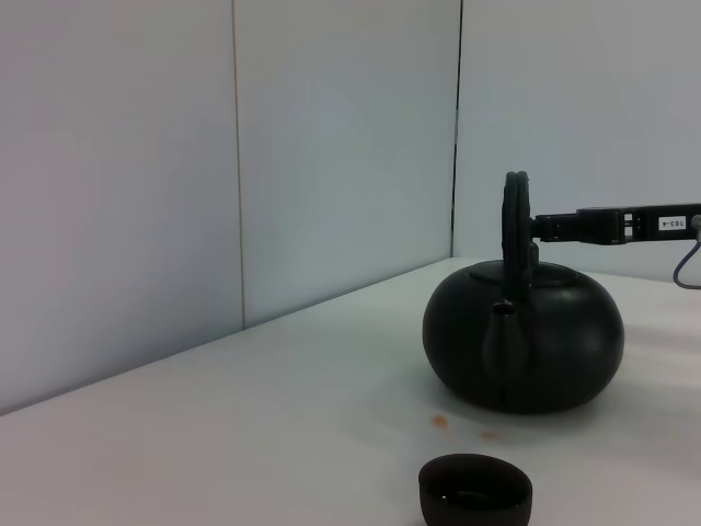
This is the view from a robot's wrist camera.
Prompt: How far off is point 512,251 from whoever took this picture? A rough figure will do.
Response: The depth is 415 millimetres.

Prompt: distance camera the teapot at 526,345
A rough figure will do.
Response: Roughly 405 millimetres.

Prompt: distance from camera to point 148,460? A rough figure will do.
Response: Close to 392 millimetres.

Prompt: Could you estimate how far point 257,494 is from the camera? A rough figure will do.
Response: Depth: 354 millimetres.

